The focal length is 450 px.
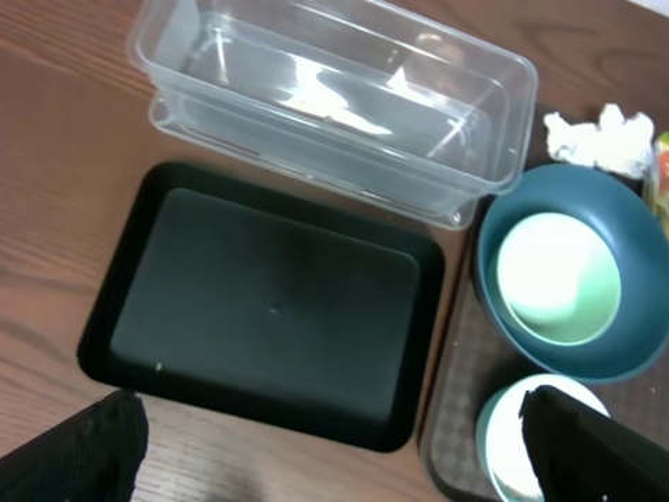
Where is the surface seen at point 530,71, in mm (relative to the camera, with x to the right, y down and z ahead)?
(166, -152, 382)

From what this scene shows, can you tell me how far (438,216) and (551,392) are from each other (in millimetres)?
372

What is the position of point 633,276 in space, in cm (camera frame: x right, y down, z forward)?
(29.5, 2.5, 44.5)

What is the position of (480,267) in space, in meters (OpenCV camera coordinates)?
(0.125, 0.014, 0.391)

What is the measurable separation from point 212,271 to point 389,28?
0.264 meters

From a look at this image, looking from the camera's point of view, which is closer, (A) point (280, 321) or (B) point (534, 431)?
(B) point (534, 431)

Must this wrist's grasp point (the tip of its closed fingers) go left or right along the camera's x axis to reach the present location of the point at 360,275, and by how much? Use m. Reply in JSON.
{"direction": "right", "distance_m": 0.025}

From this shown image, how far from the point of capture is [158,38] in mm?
354

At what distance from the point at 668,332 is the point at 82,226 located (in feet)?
1.733

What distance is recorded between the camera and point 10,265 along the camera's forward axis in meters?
0.375

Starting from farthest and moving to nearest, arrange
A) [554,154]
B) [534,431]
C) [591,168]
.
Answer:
1. [554,154]
2. [591,168]
3. [534,431]

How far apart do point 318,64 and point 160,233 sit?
0.231 m

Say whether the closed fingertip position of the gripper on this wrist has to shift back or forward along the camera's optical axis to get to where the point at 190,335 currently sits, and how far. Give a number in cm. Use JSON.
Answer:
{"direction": "forward", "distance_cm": 28.8}

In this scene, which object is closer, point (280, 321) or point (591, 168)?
point (280, 321)

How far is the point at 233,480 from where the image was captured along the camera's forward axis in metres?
0.365

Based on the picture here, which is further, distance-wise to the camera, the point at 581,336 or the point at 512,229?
the point at 512,229

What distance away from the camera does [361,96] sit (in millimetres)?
465

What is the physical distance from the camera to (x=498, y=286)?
38.9cm

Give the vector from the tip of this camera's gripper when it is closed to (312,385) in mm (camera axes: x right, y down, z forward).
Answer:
(-17, 82, 295)

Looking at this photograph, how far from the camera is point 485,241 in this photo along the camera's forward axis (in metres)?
0.407

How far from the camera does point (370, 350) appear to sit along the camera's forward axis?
0.406 m

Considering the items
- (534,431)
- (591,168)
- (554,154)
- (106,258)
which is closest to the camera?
(534,431)

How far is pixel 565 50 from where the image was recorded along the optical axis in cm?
52.6

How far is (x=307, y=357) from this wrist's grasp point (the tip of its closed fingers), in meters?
0.307

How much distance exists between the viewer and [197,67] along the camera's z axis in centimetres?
44.1

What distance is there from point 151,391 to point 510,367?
0.322m

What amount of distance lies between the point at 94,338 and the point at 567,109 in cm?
53.1
